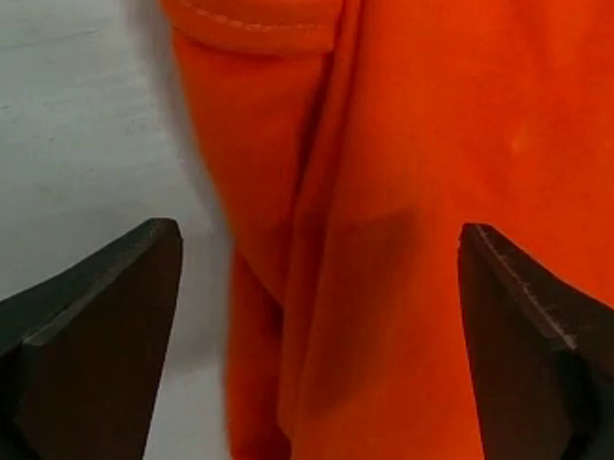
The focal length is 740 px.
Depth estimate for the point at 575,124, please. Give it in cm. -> It's 18.7 cm away.
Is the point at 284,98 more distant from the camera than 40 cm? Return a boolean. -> false
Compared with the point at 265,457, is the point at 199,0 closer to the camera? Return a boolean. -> true
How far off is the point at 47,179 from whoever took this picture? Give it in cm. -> Depth: 16.2 cm.
